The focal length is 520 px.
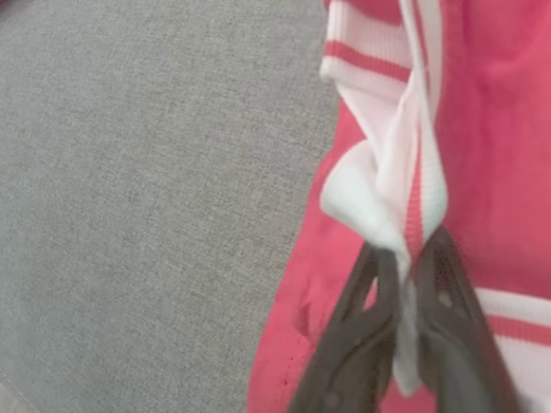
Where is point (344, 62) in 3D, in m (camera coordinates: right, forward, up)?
(0.014, 0.106, 0.029)

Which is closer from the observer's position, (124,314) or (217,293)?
(217,293)

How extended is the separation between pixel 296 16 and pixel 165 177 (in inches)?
3.40

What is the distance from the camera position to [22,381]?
284mm

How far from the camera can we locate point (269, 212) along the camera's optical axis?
0.626 ft

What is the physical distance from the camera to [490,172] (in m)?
0.12

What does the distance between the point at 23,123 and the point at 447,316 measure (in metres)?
0.31

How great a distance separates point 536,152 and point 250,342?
11.7 centimetres

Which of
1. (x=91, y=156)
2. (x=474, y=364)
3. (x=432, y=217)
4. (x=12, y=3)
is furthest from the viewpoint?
(x=12, y=3)

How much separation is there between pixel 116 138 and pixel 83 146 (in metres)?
0.03

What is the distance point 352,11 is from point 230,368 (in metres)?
0.13

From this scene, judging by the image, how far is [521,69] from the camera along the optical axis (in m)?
0.12

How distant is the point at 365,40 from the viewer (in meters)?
0.10

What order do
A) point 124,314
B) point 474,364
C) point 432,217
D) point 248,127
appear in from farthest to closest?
1. point 124,314
2. point 248,127
3. point 432,217
4. point 474,364

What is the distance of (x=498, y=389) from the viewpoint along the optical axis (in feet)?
0.20

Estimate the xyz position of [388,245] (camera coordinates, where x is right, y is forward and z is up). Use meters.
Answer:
(0.020, 0.091, -0.007)

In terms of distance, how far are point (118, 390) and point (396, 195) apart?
0.587 ft

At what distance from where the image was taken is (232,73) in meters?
0.22

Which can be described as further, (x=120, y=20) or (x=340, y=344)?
(x=120, y=20)

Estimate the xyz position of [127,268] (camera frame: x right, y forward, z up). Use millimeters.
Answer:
(-60, 239, -26)

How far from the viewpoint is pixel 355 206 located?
0.316 ft

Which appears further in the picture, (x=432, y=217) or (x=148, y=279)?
(x=148, y=279)

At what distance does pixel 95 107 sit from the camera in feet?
0.94
